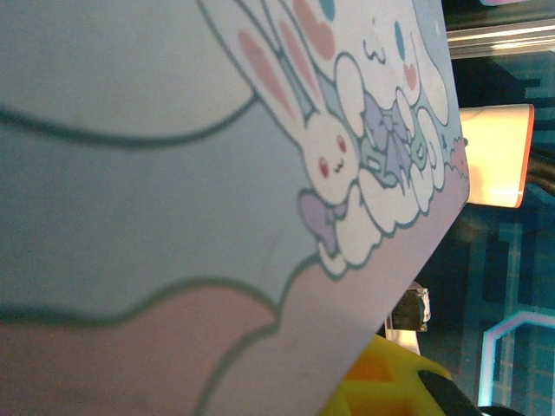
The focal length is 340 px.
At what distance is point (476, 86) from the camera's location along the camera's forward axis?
647mm

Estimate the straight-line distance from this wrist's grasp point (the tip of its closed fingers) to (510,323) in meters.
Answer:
0.616

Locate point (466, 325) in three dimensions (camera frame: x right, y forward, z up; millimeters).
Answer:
(324, 575, -203)

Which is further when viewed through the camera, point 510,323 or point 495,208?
point 495,208

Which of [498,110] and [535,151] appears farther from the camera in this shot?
[535,151]

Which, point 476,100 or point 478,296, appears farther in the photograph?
point 476,100

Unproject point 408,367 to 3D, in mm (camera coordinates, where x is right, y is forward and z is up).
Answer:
(24, 62, -30)

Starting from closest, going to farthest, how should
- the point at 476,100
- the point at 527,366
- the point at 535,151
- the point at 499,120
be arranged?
the point at 499,120
the point at 535,151
the point at 527,366
the point at 476,100

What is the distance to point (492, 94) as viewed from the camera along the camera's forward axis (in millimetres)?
631

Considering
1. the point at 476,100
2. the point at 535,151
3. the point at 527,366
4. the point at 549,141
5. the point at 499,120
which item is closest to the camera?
the point at 499,120

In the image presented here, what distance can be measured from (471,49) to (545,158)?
31.0 centimetres

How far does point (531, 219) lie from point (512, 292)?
5.03 inches

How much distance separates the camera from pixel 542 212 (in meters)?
0.562

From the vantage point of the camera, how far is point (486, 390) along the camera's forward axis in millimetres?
545

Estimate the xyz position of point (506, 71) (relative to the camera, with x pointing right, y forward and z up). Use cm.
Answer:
(43.3, 63.0, 25.7)

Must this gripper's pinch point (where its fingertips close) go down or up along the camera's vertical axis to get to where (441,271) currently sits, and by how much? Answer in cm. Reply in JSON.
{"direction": "down", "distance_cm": 8.2}

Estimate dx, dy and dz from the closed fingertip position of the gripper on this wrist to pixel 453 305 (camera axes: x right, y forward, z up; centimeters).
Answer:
(30.8, 49.6, -13.8)

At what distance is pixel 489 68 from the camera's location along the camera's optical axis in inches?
25.31

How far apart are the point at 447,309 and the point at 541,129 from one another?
358 mm

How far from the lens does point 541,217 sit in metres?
0.562

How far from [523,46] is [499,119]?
328 mm

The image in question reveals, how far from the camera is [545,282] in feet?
1.778

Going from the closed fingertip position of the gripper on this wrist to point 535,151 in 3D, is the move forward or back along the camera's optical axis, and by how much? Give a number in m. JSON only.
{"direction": "forward", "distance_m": 0.365}

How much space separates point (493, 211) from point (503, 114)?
9.61 inches

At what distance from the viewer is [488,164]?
41.9cm

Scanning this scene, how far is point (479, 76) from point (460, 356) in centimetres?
52.1

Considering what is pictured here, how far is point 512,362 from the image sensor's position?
53.9 centimetres
